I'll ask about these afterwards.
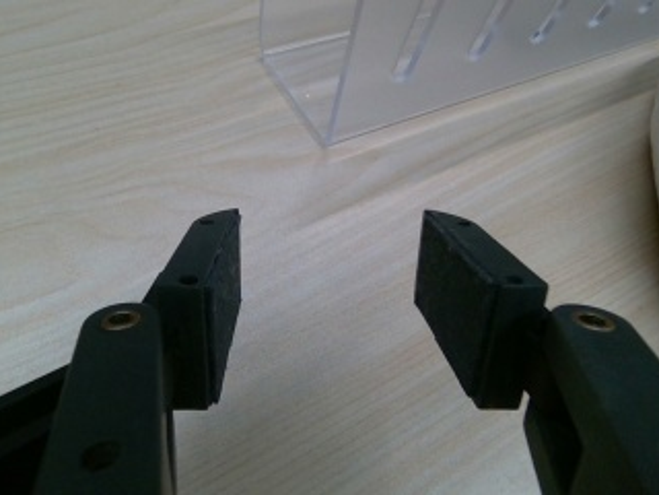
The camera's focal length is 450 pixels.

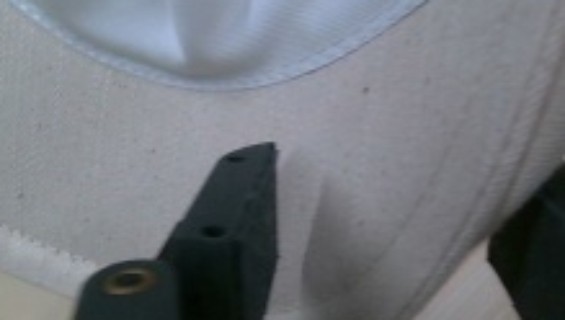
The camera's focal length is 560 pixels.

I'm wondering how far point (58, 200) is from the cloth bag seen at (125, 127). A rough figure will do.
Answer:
about 3 cm
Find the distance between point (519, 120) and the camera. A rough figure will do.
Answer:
about 8 cm
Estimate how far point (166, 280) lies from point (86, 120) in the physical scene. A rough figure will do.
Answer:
about 11 cm
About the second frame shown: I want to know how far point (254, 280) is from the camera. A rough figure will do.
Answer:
about 9 cm
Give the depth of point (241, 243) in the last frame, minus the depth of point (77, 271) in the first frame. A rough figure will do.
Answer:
-6 cm
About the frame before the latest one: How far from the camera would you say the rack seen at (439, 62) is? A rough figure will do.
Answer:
about 18 cm
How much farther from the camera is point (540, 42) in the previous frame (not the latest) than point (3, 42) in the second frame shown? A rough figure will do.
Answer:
3 cm
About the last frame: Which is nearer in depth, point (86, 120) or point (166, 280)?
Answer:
point (166, 280)
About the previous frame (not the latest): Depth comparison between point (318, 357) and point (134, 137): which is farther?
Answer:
point (134, 137)
